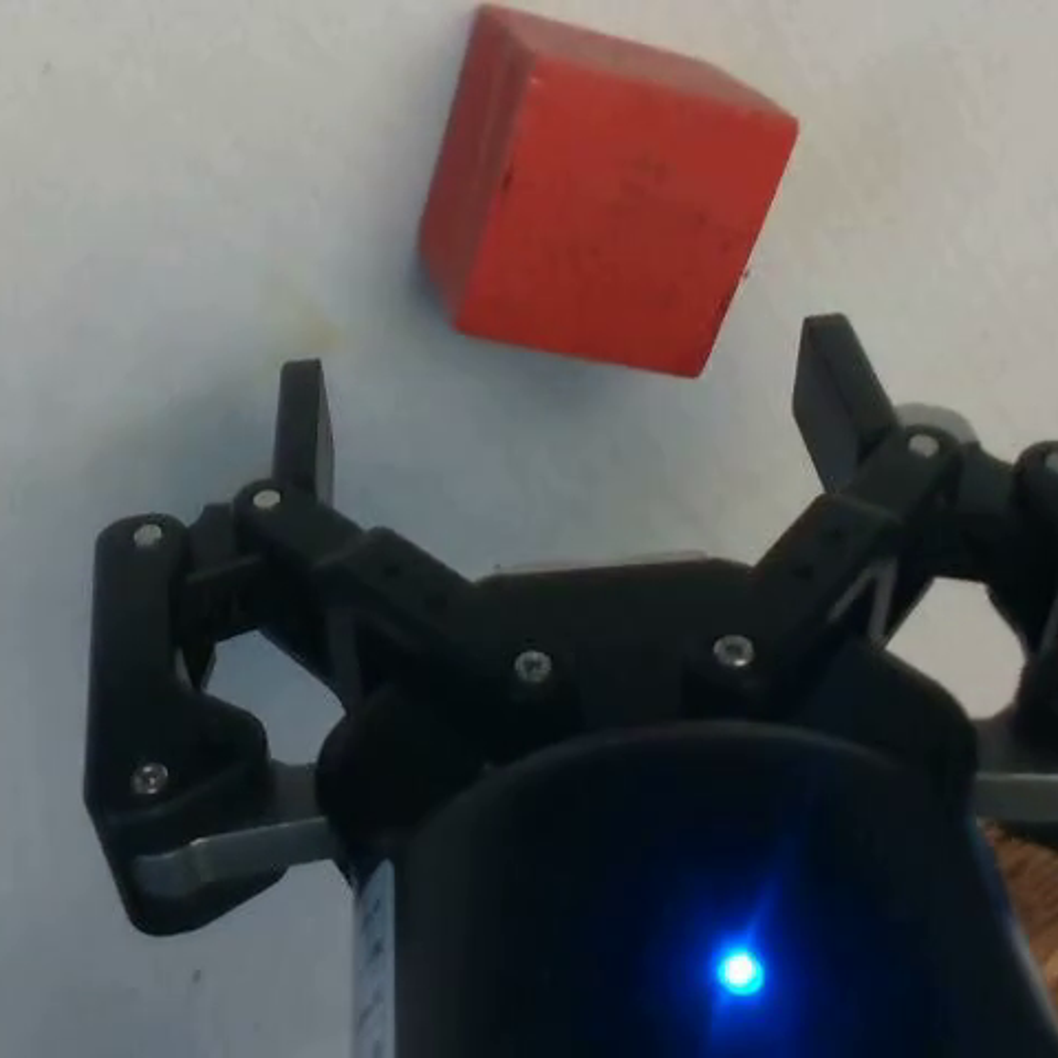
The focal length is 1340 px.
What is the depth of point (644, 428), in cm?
31.4
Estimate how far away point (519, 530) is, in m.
0.320
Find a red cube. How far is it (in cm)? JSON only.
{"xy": [607, 175], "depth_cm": 22.5}
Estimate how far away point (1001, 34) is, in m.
0.285
